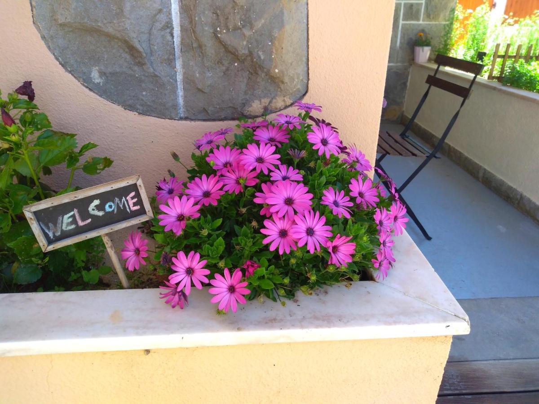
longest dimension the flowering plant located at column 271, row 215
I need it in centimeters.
44.0 centimetres

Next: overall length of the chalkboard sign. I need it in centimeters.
18.7 centimetres

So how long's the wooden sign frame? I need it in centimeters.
18.6 centimetres

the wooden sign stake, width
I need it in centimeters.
1.3 centimetres

